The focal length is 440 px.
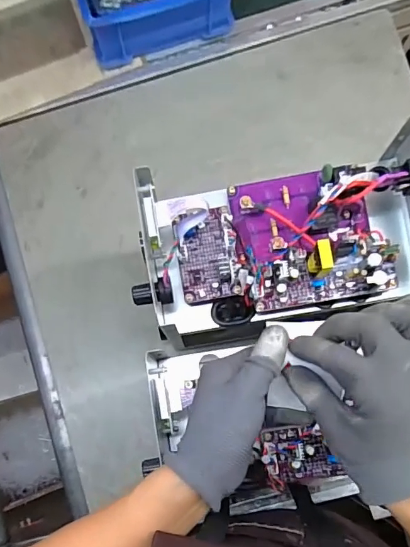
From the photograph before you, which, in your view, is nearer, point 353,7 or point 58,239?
point 58,239

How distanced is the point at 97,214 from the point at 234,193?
9.64 inches

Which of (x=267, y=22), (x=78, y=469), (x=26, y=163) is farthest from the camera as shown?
(x=267, y=22)

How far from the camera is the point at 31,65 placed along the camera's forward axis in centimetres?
74.0

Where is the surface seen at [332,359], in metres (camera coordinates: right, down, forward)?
(0.082, 0.062, 0.288)

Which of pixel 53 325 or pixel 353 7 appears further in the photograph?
pixel 353 7

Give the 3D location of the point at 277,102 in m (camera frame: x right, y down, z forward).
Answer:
(0.096, -0.218, 0.706)

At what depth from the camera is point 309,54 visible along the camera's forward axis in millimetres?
719

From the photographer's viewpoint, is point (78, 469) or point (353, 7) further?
point (353, 7)

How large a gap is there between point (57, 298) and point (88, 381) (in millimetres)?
127

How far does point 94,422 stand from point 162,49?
0.550 metres

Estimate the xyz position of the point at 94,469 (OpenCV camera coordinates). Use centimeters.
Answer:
(-15.6, 27.9, 55.9)

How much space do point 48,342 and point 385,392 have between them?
0.479 m

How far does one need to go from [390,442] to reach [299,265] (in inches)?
9.07

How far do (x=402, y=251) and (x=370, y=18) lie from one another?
400 millimetres

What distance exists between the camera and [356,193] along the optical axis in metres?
0.468

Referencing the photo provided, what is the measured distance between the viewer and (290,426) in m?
0.420

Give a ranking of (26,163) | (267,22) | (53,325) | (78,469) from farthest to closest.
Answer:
1. (267,22)
2. (26,163)
3. (53,325)
4. (78,469)

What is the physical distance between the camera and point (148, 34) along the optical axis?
2.280 ft

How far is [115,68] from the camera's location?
0.728m

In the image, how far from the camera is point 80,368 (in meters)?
0.601

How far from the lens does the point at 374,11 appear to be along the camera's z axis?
0.752 meters

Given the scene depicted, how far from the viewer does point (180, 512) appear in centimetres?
27.4
